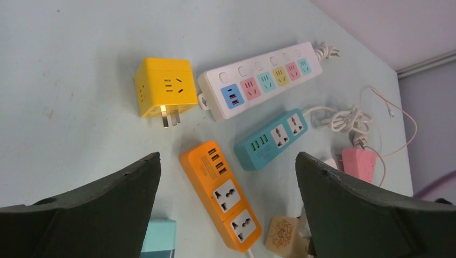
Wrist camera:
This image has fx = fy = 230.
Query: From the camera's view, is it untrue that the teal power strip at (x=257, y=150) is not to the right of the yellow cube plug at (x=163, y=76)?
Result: yes
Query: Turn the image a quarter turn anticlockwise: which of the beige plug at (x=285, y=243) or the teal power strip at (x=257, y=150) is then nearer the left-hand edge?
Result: the teal power strip
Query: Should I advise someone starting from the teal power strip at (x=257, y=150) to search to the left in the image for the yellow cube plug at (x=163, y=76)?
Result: yes
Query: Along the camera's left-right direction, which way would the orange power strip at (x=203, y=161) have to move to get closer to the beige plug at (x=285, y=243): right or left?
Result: right
